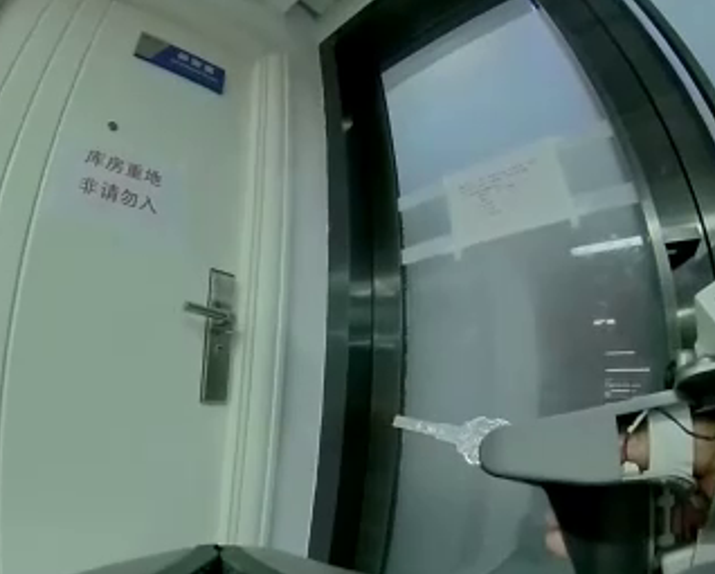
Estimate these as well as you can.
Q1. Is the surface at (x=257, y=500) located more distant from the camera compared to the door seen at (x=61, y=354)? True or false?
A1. True.

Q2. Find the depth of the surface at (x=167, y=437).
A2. 588 mm.

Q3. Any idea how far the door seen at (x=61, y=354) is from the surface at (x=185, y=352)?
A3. 275 mm.

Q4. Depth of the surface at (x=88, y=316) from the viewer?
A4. 524 mm.

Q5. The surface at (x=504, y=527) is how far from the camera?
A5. 704 mm.

